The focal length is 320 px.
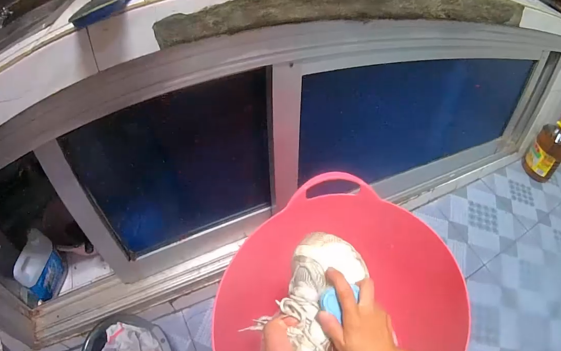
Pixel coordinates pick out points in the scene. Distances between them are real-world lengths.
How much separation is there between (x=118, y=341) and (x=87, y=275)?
0.270 metres

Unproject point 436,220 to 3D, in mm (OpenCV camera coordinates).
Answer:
(525, 146, 973)

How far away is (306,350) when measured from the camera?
35.8cm

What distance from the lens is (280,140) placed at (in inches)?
23.27

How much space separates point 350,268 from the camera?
416mm

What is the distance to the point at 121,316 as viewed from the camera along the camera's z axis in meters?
0.699

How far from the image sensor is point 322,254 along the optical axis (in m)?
0.408

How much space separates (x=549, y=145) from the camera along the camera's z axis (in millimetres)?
1026

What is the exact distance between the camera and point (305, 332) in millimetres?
378

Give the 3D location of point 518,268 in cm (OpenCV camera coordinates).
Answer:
(81.7, 30.3, 83.0)

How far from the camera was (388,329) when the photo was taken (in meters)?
0.358

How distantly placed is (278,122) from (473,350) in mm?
785

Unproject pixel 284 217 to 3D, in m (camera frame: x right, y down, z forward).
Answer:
(0.007, 0.074, 0.556)

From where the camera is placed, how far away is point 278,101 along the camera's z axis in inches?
21.02
